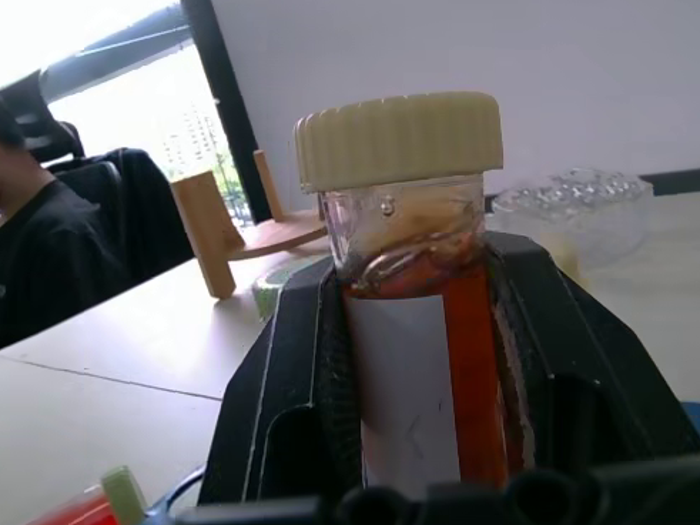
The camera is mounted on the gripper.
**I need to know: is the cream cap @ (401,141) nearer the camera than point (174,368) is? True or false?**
True

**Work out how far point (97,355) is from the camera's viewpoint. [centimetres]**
Around 55.6 cm

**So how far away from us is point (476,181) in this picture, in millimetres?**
Around 86 mm

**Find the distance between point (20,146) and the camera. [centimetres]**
Around 103.5 cm

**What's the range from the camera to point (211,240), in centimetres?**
Around 63.7 cm

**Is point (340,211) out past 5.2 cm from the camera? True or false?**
True

